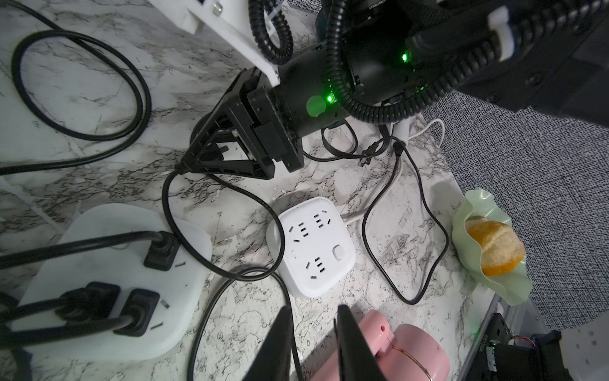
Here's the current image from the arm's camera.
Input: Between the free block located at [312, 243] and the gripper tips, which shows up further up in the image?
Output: The free block located at [312, 243]
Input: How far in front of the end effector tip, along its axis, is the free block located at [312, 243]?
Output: Approximately 5.1in
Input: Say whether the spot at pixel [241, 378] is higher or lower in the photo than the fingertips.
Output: Lower
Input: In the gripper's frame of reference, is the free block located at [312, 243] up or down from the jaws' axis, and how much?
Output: 2.7in down
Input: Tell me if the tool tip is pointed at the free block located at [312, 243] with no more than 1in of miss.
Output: Nope
